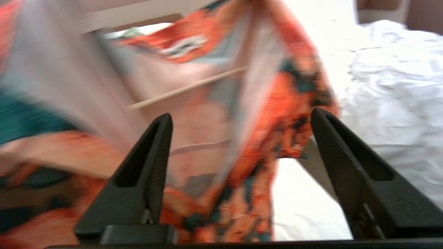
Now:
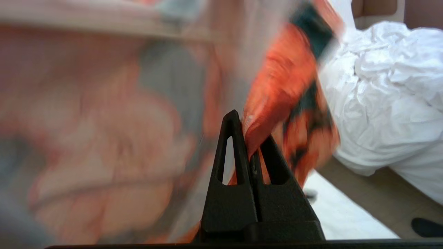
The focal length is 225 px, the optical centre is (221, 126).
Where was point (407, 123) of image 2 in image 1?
[390, 126]
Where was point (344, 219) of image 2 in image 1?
[320, 212]
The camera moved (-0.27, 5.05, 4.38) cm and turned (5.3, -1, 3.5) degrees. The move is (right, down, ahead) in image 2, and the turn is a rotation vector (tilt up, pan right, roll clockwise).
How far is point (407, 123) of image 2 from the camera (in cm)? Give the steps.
In image 1: (390, 126)
Lens distortion: small
Without the rotation = (390, 126) rotated by (-5.3, 1, -3.5) degrees = (397, 136)
Parallax in y = 136 - 123 = 13 px
Pixels from centre = 136 - 126 = 10 px
Depth = (focal length * move down - pixels from centre * move ahead) / parallax = (225 * 5.05 - 10 * 4.38) / 13 = (1136.25 - 43.8) / 13 = 1092.45 / 13 = 84.0 cm
